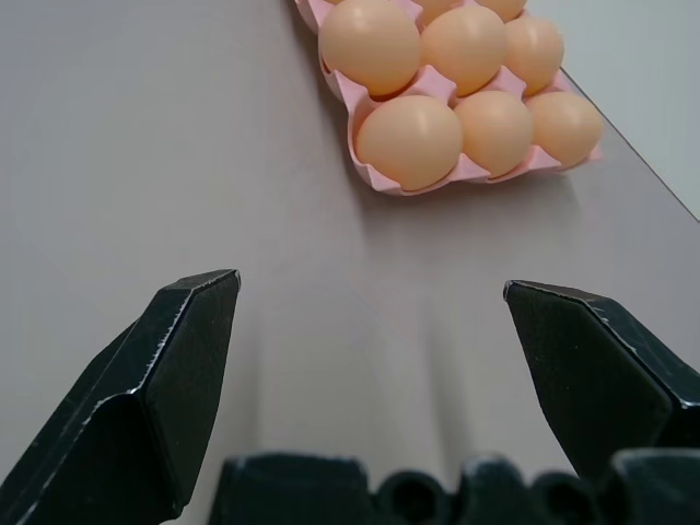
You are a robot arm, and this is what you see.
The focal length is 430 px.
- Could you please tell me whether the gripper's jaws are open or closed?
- Open
- The spot at pixel (283, 121) vs the carton @ (383, 179): is the first one farther from the camera?
- Yes
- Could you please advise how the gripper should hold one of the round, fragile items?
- Gently, with very light pressure
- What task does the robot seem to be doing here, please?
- Possibly preparing to pick up eggs
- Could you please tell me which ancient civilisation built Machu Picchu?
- The Inca
- Figure out the depth difference between the spot at pixel (433, 260) and the closer spot at pixel (245, 434)
- Approx. 2.0 inches
